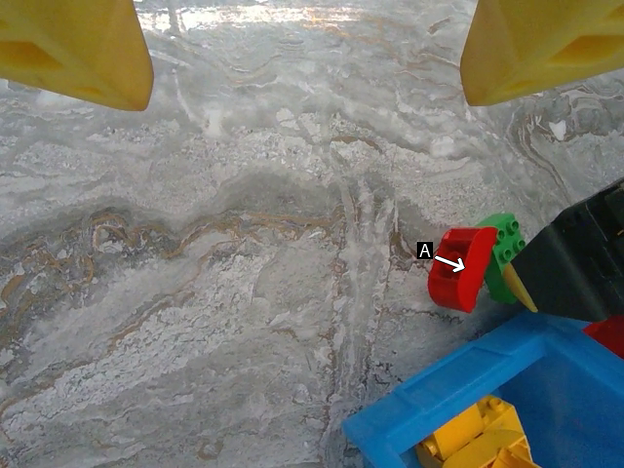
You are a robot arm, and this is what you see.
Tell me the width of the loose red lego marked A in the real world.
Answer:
1.4 in
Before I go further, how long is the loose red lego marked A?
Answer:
2.3 in
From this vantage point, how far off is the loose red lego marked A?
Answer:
10.4 in
